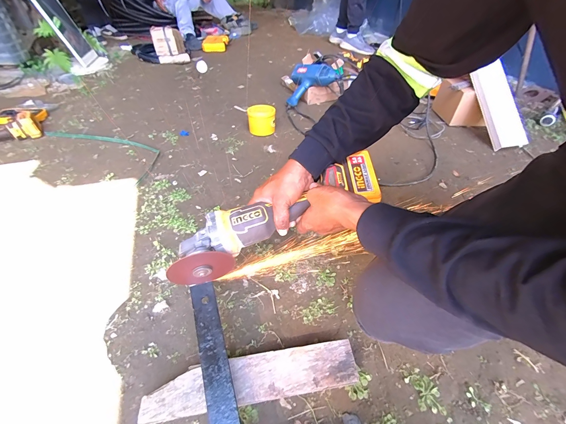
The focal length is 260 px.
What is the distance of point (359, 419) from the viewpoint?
394mm

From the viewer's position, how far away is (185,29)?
2.082 meters

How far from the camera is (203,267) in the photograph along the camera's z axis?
40.1 centimetres

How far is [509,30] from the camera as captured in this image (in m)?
0.309

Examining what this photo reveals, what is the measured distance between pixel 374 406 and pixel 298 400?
0.396 feet

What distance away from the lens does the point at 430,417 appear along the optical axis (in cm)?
40.2

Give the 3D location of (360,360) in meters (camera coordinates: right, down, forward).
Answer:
(0.139, 0.265, 0.461)

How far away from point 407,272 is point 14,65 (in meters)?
2.123

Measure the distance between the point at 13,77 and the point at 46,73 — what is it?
184mm

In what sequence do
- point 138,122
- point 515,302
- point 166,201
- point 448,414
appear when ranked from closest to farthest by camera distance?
point 515,302 < point 448,414 < point 166,201 < point 138,122

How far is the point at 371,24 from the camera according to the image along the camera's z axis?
2.315 meters

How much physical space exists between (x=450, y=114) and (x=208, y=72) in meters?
1.437

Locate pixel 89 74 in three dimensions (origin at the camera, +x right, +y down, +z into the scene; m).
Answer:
(-1.145, -0.810, 1.526)

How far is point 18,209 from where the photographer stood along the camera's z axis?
878 mm

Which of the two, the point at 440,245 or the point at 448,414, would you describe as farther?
the point at 448,414

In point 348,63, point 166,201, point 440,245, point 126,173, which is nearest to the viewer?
point 440,245

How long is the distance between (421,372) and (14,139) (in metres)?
1.469

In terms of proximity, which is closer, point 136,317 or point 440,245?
point 440,245

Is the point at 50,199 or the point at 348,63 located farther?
the point at 348,63

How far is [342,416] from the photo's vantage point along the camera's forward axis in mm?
401

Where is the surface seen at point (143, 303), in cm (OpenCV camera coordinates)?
(-28.5, 18.8, 52.8)

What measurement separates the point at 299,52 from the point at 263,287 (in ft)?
6.681

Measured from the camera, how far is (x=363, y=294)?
0.361 m
